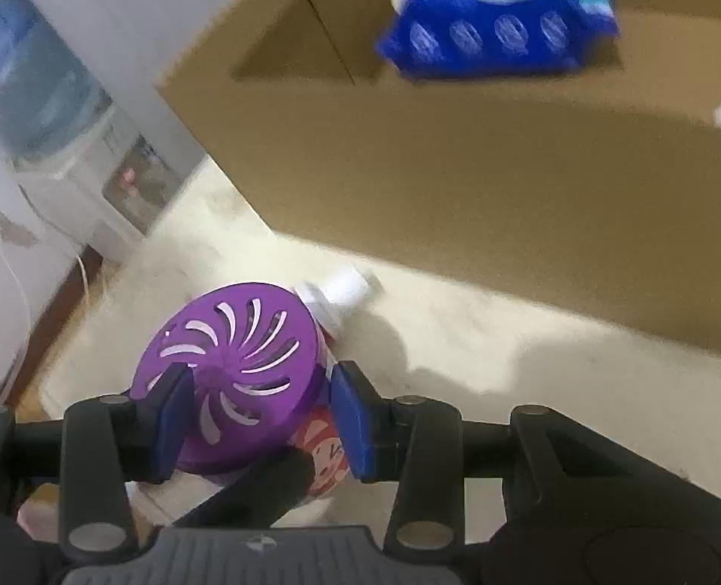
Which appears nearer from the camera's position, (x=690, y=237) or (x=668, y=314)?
(x=690, y=237)

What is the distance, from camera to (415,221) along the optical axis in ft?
0.690

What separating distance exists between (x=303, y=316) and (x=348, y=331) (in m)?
0.108

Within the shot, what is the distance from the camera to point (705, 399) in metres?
0.173

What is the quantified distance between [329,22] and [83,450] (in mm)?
277

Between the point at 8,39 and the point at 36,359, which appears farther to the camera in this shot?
the point at 36,359

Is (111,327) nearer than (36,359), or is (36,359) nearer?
(111,327)

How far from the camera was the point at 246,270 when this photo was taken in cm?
29.5

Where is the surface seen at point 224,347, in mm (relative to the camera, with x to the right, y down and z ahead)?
(-36, 15, 145)

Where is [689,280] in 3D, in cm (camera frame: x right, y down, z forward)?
(10.4, -0.1, 15.3)

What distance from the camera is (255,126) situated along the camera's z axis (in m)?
0.205

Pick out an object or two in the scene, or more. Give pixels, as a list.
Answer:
- water dispenser [57,112]

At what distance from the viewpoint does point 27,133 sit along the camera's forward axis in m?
0.890

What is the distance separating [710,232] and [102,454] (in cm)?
15.0

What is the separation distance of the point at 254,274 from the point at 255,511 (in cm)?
18.6

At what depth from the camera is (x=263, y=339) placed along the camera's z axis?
0.143 m

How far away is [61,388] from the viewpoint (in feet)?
0.990

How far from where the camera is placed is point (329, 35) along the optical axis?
0.289 metres
